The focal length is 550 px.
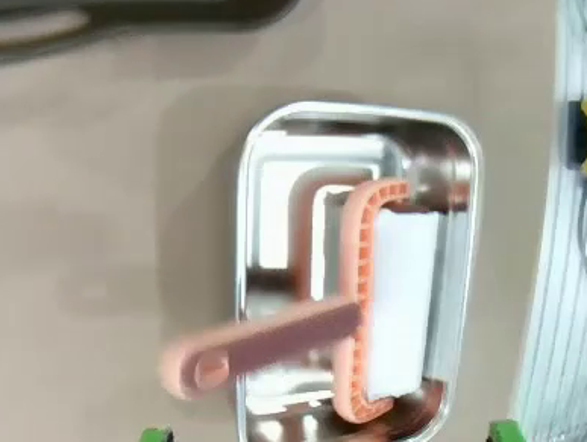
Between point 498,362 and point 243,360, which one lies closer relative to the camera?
point 243,360

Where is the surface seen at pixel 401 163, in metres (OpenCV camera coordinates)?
(0.061, -0.034, 0.311)

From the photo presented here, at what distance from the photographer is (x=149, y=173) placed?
0.881 ft

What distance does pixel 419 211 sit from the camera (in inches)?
11.15

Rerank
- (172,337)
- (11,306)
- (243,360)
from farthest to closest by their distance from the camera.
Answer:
(172,337), (11,306), (243,360)

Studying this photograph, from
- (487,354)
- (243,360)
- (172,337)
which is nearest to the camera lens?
(243,360)

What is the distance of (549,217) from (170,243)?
45.5 cm

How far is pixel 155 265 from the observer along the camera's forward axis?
0.28 m

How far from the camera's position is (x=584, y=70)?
55.8 cm

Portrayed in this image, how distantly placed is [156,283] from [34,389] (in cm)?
8.9

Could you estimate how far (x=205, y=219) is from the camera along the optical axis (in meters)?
0.28

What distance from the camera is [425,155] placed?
0.970ft

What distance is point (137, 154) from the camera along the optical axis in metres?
0.27

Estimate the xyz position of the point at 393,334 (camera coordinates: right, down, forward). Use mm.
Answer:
(54, 61, 288)

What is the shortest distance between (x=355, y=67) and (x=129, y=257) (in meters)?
0.16

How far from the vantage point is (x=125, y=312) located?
27.4 centimetres

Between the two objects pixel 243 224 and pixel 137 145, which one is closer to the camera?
pixel 243 224

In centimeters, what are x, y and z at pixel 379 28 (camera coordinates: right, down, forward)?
(4.8, -11.1, 30.1)

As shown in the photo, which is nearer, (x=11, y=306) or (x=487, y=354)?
(x=11, y=306)

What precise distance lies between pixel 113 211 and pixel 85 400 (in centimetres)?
10.2

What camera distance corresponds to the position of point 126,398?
0.28 metres

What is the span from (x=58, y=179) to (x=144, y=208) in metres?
0.05

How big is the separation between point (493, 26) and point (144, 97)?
22.2 centimetres
